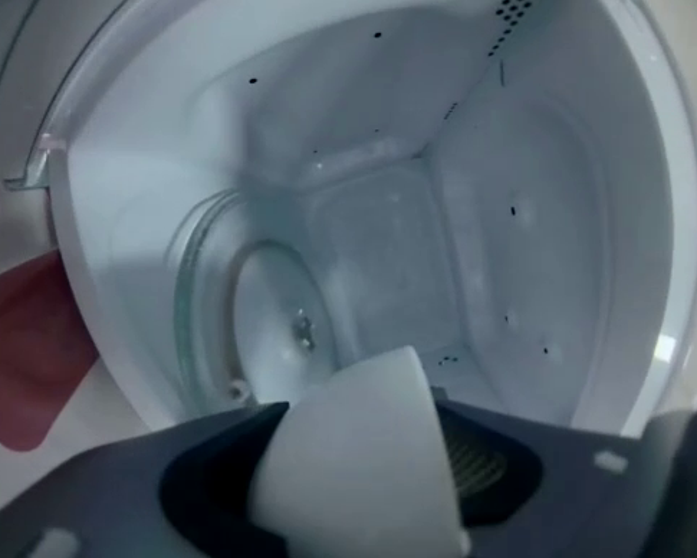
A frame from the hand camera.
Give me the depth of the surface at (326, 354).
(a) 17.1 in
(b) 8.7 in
(b)

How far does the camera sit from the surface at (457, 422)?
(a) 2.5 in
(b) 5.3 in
(a)

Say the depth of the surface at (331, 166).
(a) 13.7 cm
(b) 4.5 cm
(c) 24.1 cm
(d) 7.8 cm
(c)

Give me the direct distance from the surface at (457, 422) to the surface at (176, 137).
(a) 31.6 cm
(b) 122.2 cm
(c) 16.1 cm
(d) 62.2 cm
(c)

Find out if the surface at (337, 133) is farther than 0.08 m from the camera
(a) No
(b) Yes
(b)

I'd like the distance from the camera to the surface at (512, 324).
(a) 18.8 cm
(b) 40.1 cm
(a)

